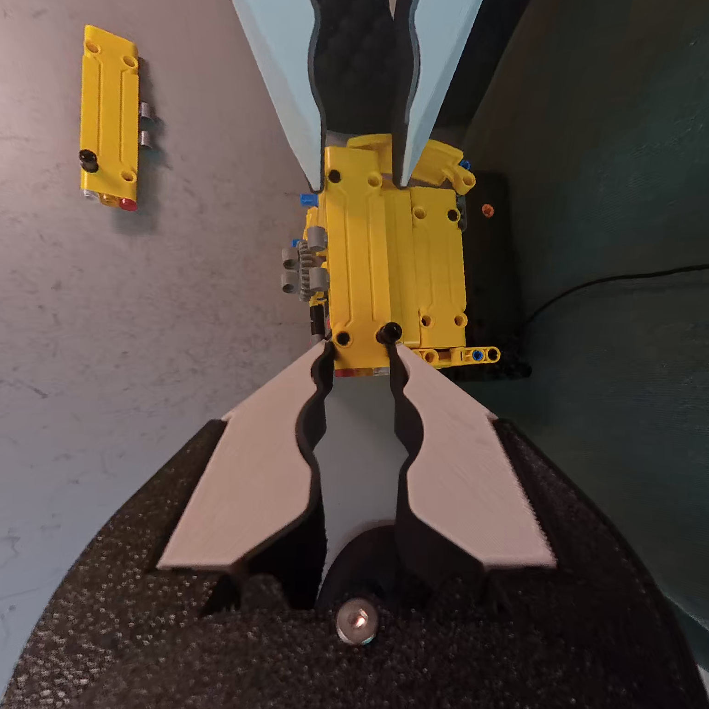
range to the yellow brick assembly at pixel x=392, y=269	16 cm.
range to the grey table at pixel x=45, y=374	20 cm.
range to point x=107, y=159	21 cm.
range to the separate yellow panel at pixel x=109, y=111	21 cm.
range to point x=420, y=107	13 cm.
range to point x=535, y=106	18 cm.
